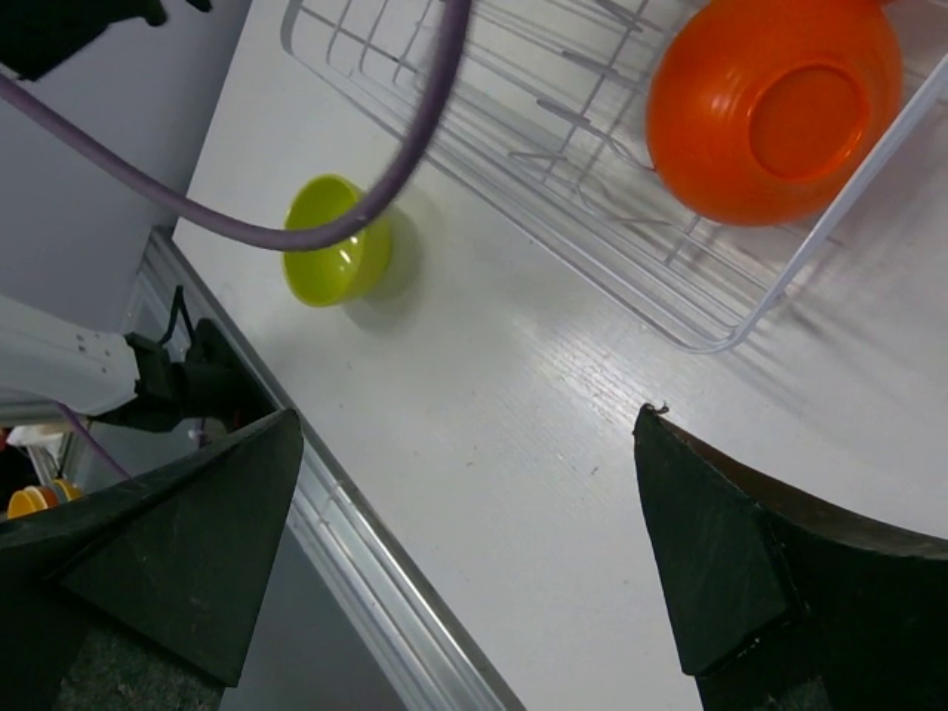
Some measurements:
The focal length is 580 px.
After spinning the image a half circle, would the orange bowl at (775,95) lie right or left of centre? Answer: left
Which way should the orange bowl at (775,95) slide to get closer to the centre of the photo, right or left? Answer: left
